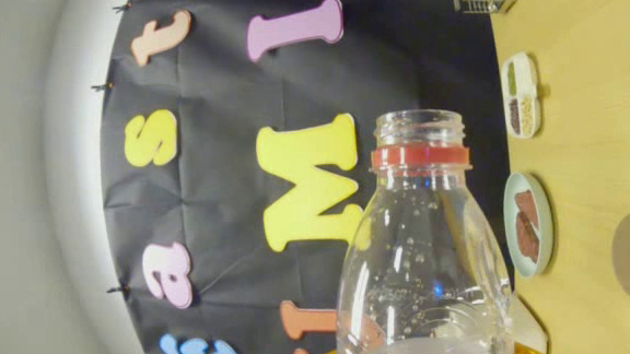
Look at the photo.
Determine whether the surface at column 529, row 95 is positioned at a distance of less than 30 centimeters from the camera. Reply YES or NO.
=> NO
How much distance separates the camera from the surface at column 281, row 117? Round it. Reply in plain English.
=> Estimated at 92 centimeters.
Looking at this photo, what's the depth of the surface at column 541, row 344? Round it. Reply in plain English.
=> 43 centimeters from the camera.
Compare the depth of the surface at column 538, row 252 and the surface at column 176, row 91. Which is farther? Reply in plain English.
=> The more distant is the surface at column 176, row 91.
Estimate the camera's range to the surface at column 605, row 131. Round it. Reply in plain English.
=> 30 centimeters or so.
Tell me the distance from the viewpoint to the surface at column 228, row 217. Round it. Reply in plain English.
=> About 99 centimeters from the camera.
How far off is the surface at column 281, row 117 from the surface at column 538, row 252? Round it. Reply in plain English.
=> I'd say 70 centimeters.
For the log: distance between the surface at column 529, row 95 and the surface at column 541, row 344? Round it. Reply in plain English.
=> Roughly 49 centimeters in a straight line.
